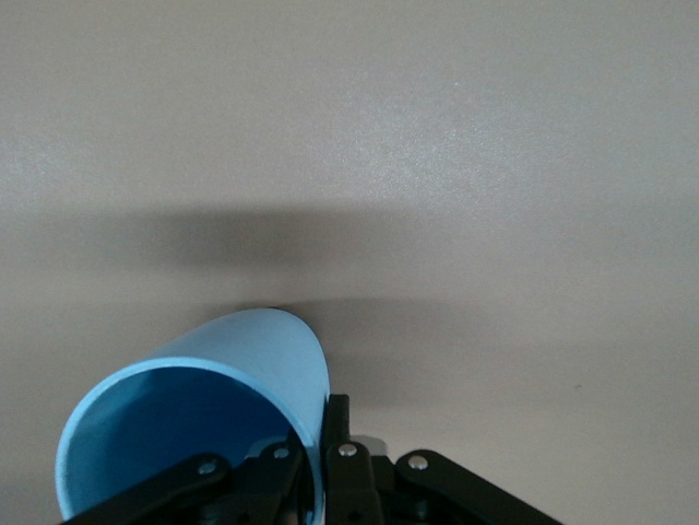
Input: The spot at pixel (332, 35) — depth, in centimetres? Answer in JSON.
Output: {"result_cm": 19.4}
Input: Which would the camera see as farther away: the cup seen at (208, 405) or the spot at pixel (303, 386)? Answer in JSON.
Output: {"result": "cup seen at (208, 405)"}
